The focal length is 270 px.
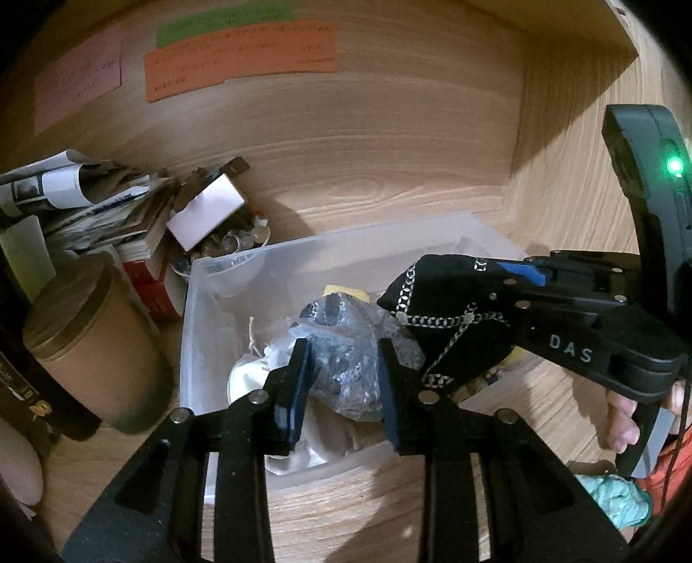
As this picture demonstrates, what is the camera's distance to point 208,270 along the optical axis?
17.7cm

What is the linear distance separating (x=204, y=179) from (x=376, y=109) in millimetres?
203

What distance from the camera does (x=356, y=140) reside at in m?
0.279

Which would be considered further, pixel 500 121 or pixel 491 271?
pixel 500 121

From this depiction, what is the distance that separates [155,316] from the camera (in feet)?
0.680

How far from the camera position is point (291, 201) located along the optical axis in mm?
301

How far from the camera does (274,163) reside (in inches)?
10.46

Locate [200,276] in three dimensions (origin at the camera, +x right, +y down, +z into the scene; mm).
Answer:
(-100, -3, 164)

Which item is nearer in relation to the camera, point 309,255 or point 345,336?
point 345,336

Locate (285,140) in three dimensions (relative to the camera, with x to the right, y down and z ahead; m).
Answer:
(-0.065, -0.152, 0.254)

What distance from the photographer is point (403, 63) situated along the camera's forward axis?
9.02 inches

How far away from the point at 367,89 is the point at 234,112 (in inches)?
5.85

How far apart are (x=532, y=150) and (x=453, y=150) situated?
152mm

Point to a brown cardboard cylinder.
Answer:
(86,347)

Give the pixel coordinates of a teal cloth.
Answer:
(614, 498)

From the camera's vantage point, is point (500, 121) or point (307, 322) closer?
point (307, 322)

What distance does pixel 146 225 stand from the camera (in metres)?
0.162

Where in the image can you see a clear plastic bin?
(196, 312)

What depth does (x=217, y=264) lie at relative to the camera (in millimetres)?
180

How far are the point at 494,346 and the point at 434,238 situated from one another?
0.464 ft
